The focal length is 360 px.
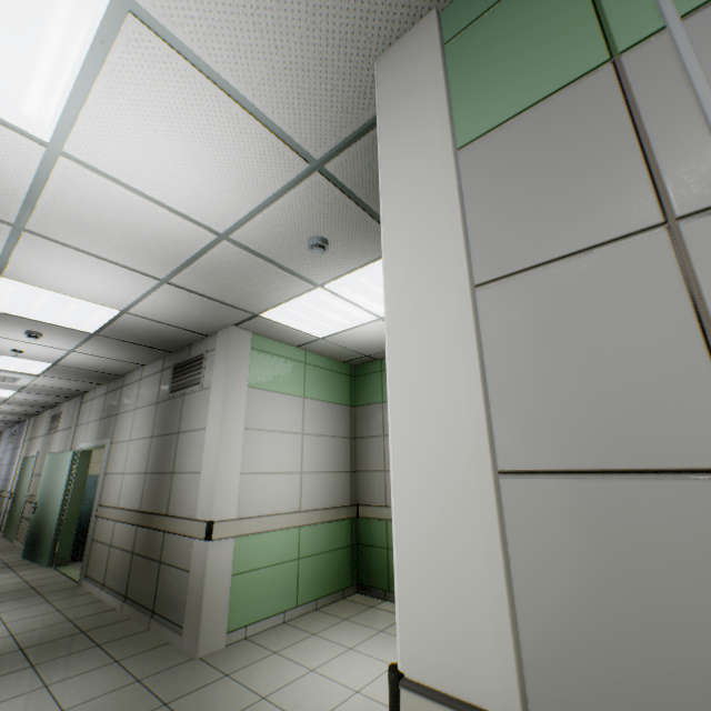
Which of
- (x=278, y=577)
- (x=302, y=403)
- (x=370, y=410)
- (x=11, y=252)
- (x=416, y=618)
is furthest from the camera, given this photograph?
(x=370, y=410)

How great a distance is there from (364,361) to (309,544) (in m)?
2.71

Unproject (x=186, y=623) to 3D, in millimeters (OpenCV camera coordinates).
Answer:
(-1652, 2616, 3467)

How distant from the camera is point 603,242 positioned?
82 cm

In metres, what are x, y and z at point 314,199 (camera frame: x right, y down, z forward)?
(-0.26, -1.01, 2.30)

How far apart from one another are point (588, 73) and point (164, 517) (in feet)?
16.6

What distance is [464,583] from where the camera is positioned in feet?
2.68

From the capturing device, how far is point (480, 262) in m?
1.01

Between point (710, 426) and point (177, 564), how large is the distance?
4.64 m

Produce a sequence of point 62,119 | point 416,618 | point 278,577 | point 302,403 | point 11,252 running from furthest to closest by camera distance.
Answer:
point 302,403 > point 278,577 > point 11,252 > point 62,119 > point 416,618

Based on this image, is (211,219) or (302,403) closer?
(211,219)

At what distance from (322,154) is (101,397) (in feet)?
23.6

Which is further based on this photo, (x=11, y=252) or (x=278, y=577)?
(x=278, y=577)

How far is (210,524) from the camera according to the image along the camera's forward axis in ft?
11.8

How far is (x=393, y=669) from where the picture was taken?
0.87 metres

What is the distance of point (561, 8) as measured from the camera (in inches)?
40.7

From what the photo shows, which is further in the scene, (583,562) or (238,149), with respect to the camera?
(238,149)

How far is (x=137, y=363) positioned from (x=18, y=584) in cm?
380

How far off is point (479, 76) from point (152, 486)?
210 inches

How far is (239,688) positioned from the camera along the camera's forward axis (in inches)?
110

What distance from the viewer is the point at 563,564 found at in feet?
2.40

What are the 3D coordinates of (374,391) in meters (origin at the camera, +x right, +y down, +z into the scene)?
(0.31, 0.57, 5.58)

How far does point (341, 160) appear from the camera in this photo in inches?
79.3
